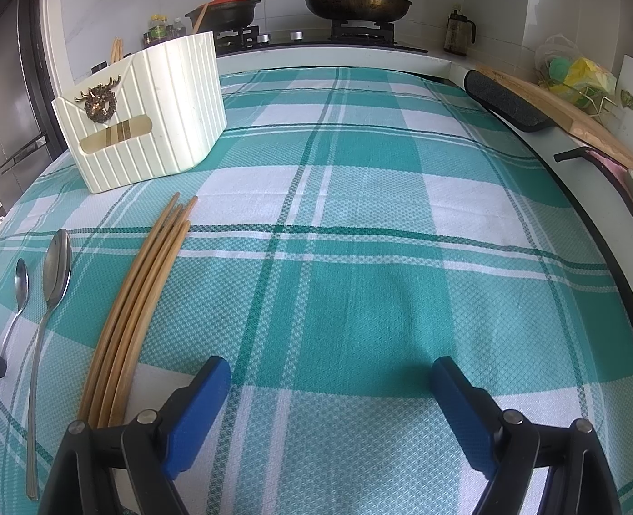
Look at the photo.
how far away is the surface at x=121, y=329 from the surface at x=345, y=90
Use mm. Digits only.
427
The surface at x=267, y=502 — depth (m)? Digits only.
0.073
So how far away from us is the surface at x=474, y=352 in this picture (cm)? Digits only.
11.0
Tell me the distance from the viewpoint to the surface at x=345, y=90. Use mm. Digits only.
384
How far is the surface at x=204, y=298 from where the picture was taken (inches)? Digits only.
5.4
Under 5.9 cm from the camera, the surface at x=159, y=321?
no
